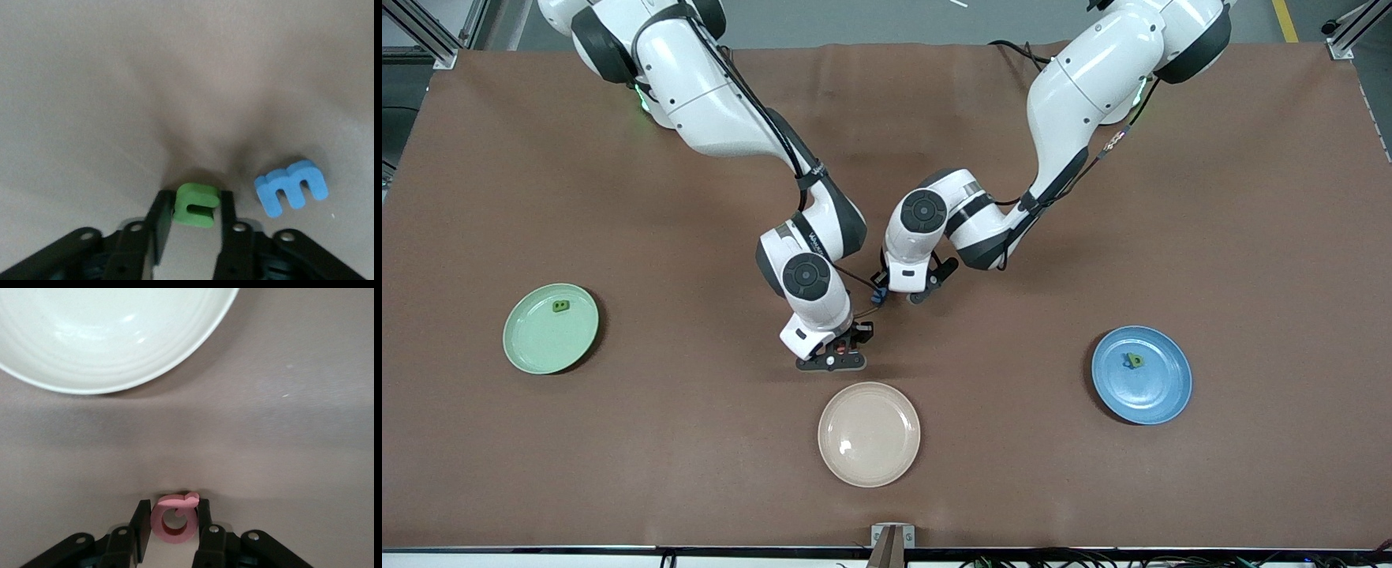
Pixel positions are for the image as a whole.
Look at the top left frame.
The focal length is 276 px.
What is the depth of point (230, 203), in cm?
14.4
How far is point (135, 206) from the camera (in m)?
0.157
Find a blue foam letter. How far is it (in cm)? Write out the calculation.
Location: (291, 186)
Edge pixels: (259, 199), (323, 176)
Size in pixels = sqrt((323 - 259)^2 + (199 - 176)^2) = 68 px
Physical size ≈ 3.6 cm
Depth = focal length * physical size / size in pixels = 276 * 3.6 / 68 = 14.6 cm
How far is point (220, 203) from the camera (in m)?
0.149
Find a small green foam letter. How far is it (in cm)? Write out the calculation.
Location: (196, 209)
Edge pixels: (193, 226), (200, 184)
Size in pixels = sqrt((200 - 193)^2 + (226 - 184)^2) = 43 px
Physical size ≈ 2.4 cm
Depth = focal length * physical size / size in pixels = 276 * 2.4 / 43 = 15.4 cm
